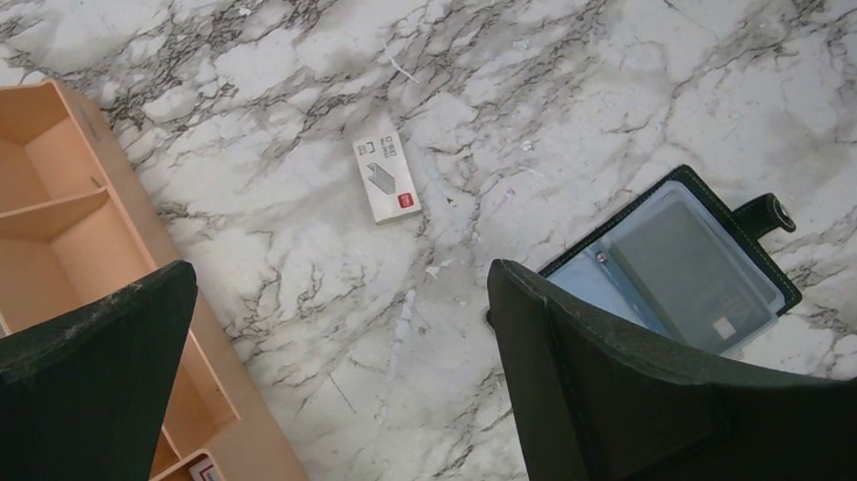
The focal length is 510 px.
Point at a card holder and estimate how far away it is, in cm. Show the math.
Location: (673, 266)
Edges: (632, 201), (741, 345)
Apparent span = sqrt((741 - 632)^2 + (345 - 201)^2) = 181 px
Real span ≈ 10.1 cm
Depth = focal length * real span / apparent span = 510 * 10.1 / 181 = 28.5 cm
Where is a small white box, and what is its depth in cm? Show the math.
Location: (390, 187)
Edges: (374, 136), (398, 216)
Apparent span = sqrt((398 - 374)^2 + (216 - 136)^2) = 84 px
Real span ≈ 5.3 cm
Depth = focal length * real span / apparent span = 510 * 5.3 / 84 = 32.2 cm
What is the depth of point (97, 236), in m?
0.32
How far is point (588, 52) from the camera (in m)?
0.33
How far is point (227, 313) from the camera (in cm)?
33.0
